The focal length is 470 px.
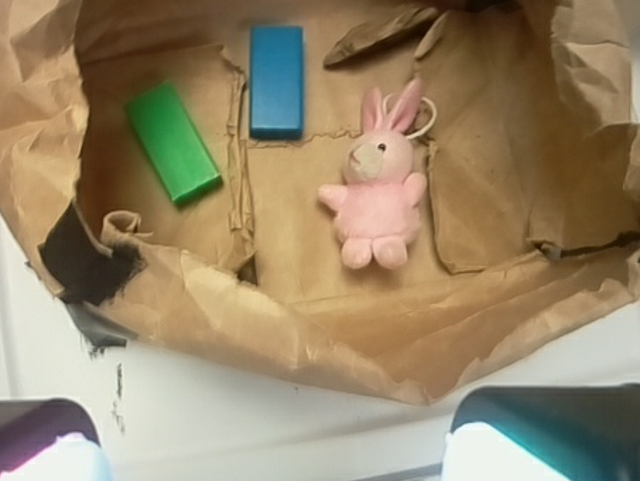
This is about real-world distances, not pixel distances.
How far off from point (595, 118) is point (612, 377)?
0.530 feet

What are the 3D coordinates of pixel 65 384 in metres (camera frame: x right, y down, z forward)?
(-0.137, 0.078, 0.233)

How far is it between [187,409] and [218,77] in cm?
18.6

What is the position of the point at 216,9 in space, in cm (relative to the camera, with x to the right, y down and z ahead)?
(-5.8, -13.2, 26.4)

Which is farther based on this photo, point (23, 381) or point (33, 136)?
point (23, 381)

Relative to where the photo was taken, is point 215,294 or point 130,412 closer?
point 215,294

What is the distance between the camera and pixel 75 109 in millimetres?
155

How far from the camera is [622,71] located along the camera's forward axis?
185 mm

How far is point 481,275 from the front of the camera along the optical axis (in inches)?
9.95

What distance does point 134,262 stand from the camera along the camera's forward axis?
5.21 inches

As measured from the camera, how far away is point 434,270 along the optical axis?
0.857ft

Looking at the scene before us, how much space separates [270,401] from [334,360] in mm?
133

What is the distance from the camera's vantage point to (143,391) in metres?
0.24

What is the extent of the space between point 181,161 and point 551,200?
199mm

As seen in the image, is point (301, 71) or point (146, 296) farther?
point (301, 71)

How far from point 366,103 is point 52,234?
19.0 centimetres

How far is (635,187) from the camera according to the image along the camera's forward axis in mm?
172

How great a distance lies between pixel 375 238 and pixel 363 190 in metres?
0.03

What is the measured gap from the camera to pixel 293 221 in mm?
260

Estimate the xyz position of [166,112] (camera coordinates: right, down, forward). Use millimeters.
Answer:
(-84, -71, 252)

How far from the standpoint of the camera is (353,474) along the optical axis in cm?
24.5
